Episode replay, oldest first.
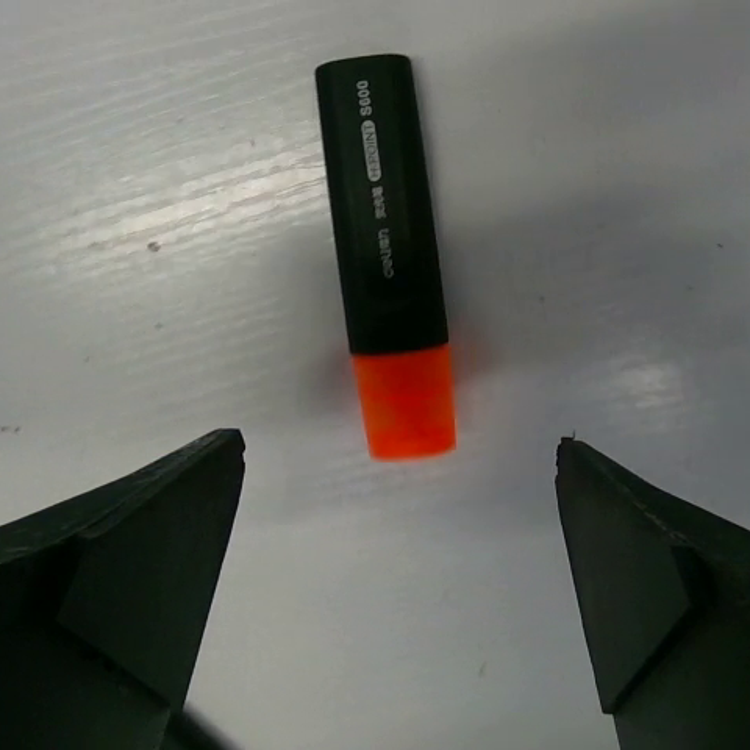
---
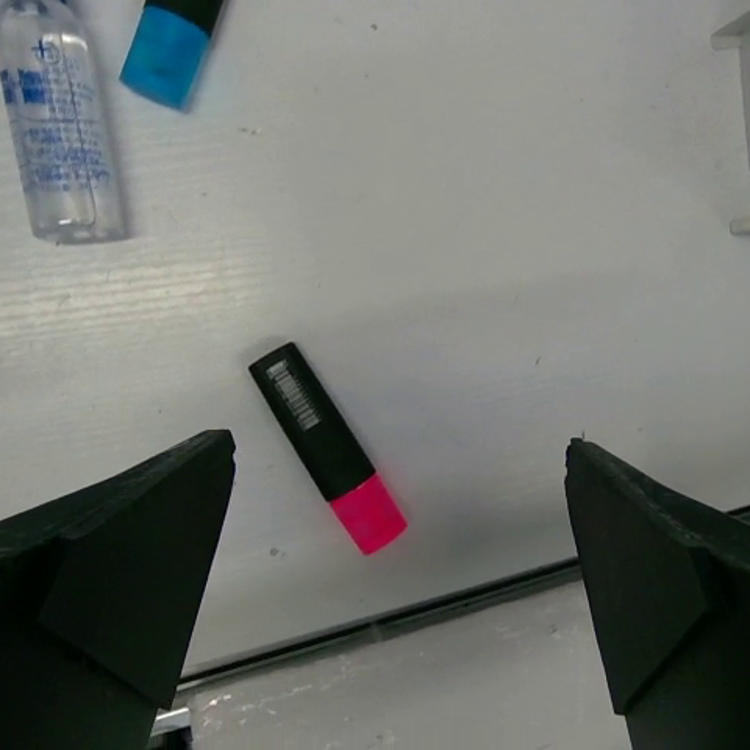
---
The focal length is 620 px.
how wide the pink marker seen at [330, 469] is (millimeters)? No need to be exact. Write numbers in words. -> Twenty-five millimetres
